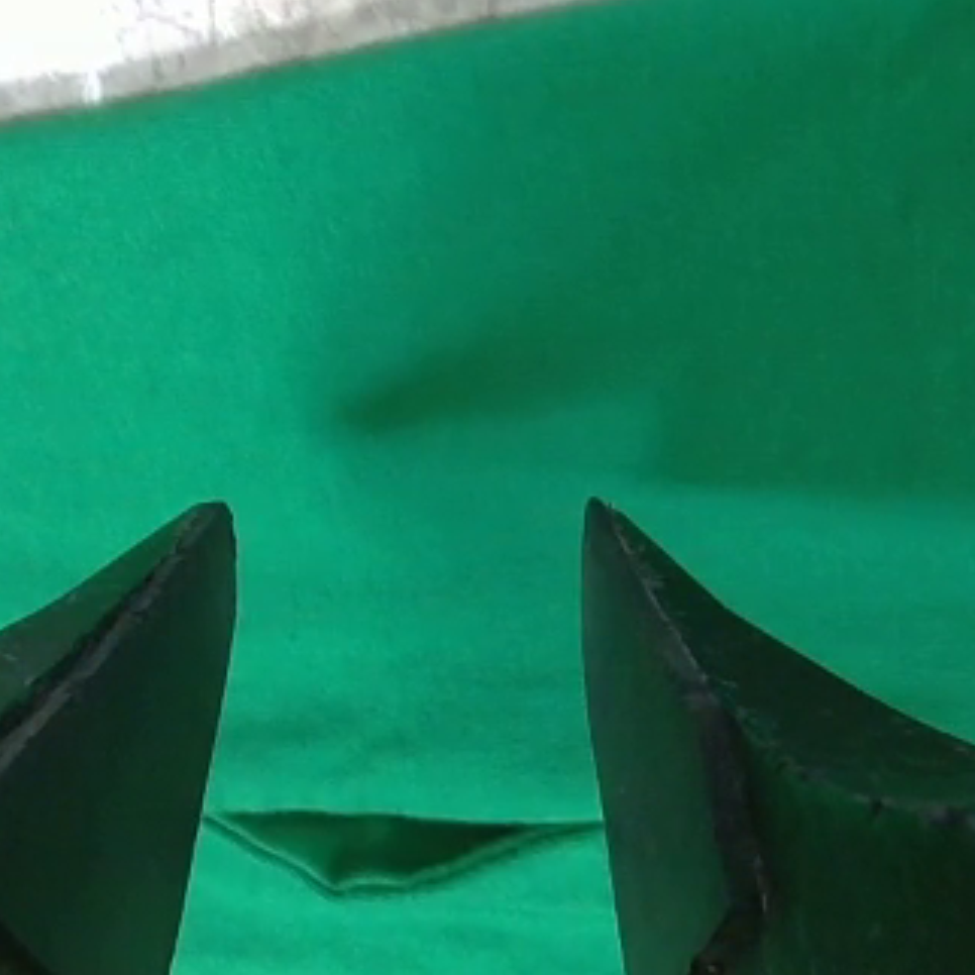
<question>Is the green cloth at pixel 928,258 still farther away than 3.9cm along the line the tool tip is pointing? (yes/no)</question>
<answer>No</answer>
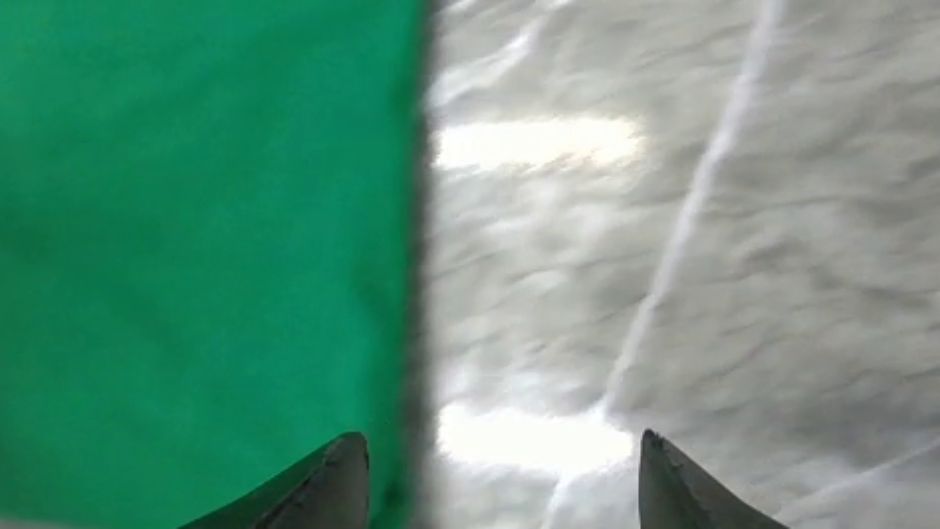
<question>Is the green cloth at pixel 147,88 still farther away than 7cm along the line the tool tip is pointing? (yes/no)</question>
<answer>Yes</answer>
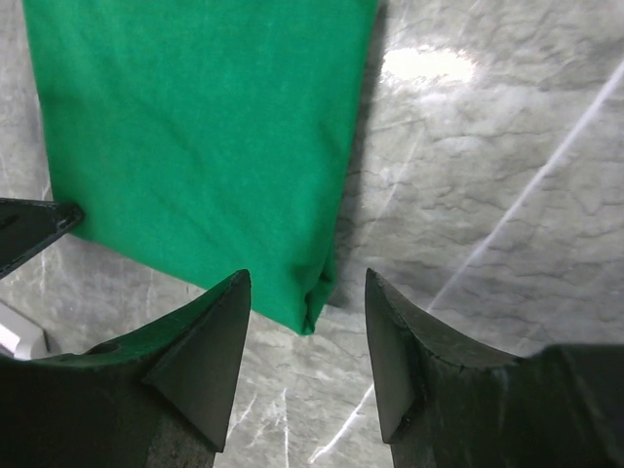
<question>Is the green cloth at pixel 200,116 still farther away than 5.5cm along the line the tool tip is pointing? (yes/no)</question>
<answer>Yes</answer>
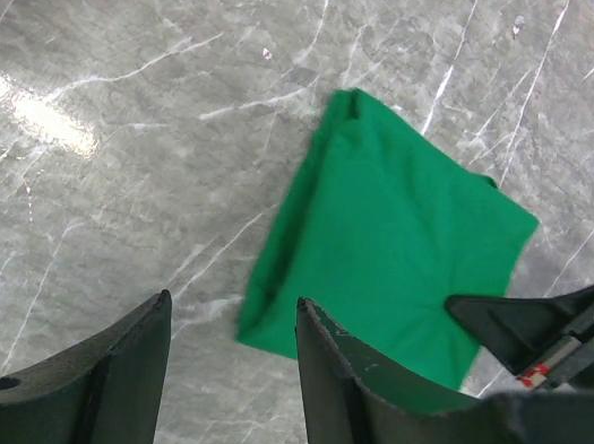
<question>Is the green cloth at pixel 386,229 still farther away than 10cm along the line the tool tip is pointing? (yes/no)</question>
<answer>Yes</answer>
